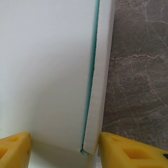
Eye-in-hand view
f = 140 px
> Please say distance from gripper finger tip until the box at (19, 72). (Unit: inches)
2.2 inches
